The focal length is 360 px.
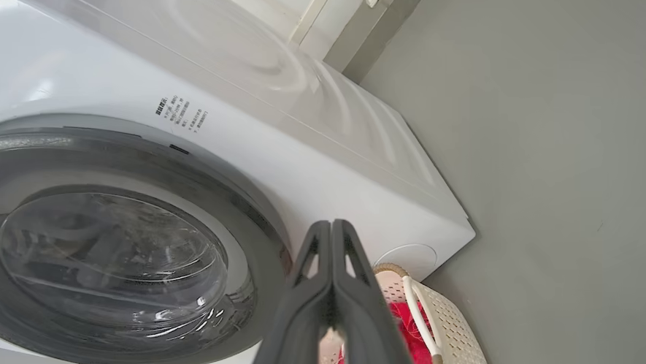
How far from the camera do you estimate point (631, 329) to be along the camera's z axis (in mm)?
371

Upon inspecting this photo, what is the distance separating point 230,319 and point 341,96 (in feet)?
1.263

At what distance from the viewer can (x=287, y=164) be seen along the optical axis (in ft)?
1.368

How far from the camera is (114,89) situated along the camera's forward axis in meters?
0.346

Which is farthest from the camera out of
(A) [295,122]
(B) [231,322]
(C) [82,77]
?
(B) [231,322]

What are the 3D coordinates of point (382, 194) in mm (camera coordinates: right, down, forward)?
(74, 15, 455)

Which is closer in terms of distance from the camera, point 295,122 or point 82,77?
point 82,77

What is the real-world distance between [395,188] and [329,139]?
106mm

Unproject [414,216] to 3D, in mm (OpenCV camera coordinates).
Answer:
(123, 46, 483)

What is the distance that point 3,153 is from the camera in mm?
316

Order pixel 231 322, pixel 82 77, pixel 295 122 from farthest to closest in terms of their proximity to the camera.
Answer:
pixel 231 322 → pixel 295 122 → pixel 82 77

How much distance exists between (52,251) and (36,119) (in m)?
0.212

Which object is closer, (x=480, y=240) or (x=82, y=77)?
(x=82, y=77)

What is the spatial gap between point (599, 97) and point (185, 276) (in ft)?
2.062

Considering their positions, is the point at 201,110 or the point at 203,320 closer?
the point at 201,110

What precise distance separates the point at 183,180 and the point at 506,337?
1.448 ft

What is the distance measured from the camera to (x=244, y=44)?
1.640 ft

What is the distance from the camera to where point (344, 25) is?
3.924 feet

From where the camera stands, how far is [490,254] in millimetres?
532

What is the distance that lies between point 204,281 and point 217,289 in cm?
2.1

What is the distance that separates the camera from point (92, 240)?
45.6cm

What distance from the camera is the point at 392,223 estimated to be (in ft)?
1.600

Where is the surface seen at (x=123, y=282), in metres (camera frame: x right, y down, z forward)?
(-0.287, 0.145, 0.515)
